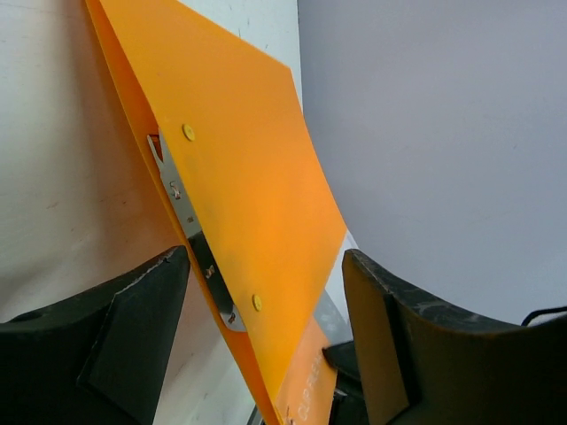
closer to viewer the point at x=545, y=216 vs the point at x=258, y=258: point at x=258, y=258
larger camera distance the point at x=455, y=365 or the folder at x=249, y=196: folder at x=249, y=196
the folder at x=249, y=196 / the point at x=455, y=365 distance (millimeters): 135
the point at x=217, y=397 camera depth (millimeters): 295
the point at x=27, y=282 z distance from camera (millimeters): 135
